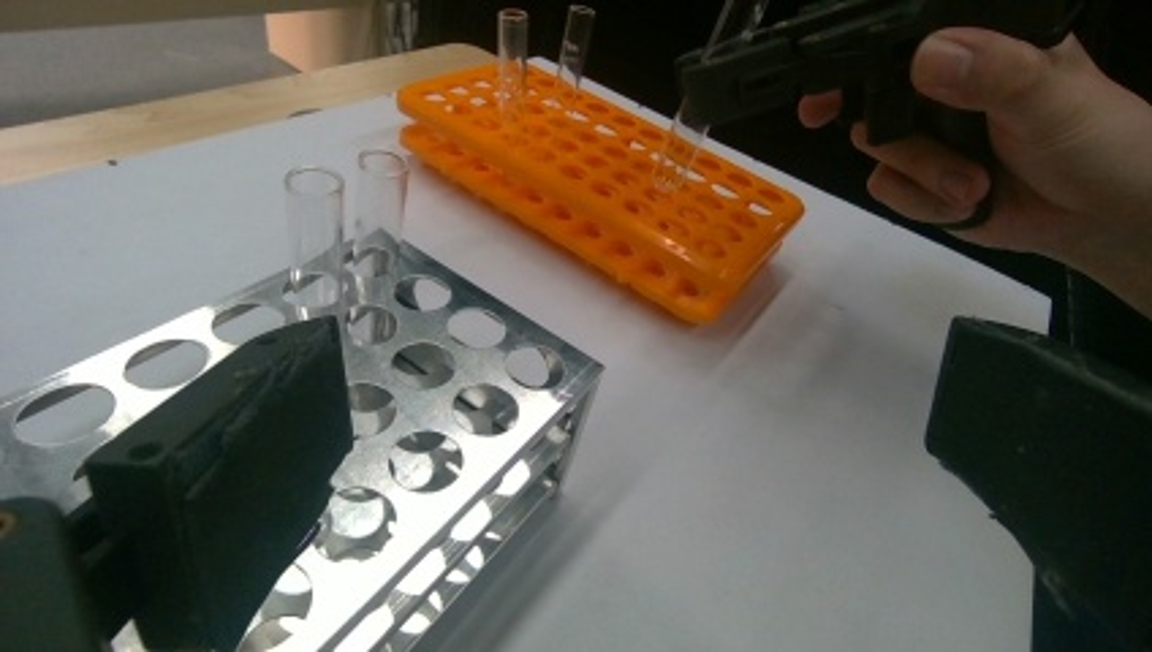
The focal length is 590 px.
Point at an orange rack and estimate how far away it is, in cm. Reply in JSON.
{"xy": [558, 167], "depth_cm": 33.5}
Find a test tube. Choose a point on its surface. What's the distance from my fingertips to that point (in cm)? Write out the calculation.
Where the fingertips would meet: at (628, 336), depth ≈ 11.2 cm
Test tube: at (313, 183), depth ≈ 16.1 cm
Ahead = object depth - fingertip depth = 16.1 - 11.2 = 4.9 cm
Right of the fingertips ≈ -8.1 cm
Down from the fingertips ≈ -4.1 cm
Straight-line distance = √(ahead² + right² + down²) = √(4.9² + (-8.1)² + (-4.1)²) = 10.3 cm
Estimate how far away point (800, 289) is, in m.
0.383
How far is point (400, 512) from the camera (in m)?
0.140
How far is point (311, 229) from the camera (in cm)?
16.5
